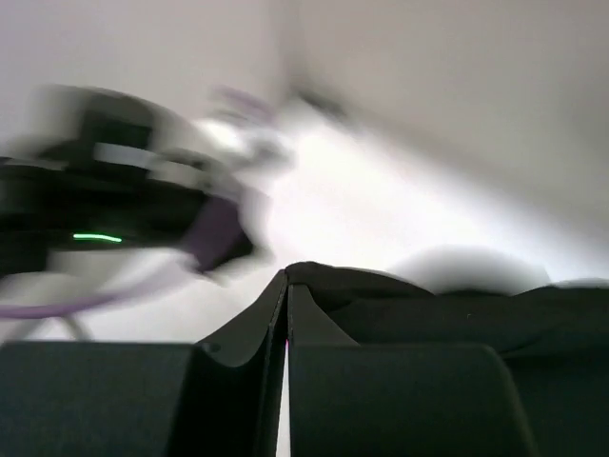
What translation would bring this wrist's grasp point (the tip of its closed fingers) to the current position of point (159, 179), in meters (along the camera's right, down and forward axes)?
(-0.102, -0.057, 0.127)

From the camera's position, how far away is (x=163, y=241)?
30.3 cm

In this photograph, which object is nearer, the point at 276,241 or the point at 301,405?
the point at 301,405

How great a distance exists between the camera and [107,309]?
2.385 ft

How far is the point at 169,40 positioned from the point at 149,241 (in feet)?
1.481

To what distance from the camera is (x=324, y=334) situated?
0.083 metres

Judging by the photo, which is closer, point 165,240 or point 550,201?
point 165,240

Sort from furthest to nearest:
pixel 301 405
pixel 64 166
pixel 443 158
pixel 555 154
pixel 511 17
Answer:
pixel 443 158 → pixel 555 154 → pixel 511 17 → pixel 64 166 → pixel 301 405

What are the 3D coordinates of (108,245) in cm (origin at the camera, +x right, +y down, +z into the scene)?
(-14.3, 0.8, 26.9)

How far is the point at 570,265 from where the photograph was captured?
59.0cm

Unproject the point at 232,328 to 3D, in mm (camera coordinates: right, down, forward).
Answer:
(-17, 22, 86)

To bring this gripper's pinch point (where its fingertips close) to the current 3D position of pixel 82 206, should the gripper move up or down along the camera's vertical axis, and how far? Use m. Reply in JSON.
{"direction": "up", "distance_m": 0.036}

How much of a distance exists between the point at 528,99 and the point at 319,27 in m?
0.402

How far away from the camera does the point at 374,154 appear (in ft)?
2.601

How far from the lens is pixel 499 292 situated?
1.941 feet

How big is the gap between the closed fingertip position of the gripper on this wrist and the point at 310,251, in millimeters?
553

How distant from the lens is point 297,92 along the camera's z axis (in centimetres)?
86.9

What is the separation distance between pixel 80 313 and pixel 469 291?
73.0 centimetres

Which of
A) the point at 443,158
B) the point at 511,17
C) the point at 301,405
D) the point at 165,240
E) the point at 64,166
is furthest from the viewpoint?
the point at 443,158

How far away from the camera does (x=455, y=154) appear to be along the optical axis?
690 mm

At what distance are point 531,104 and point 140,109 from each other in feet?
1.649

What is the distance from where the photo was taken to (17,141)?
525mm

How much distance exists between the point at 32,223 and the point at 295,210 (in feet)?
1.816

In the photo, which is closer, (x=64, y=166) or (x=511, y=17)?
(x=64, y=166)

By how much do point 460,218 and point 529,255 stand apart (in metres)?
0.127

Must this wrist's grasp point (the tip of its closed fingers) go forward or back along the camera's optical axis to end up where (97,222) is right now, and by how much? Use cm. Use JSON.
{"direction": "forward", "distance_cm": 11.0}

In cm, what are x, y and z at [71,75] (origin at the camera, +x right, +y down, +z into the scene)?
(-33.4, -22.7, 52.8)
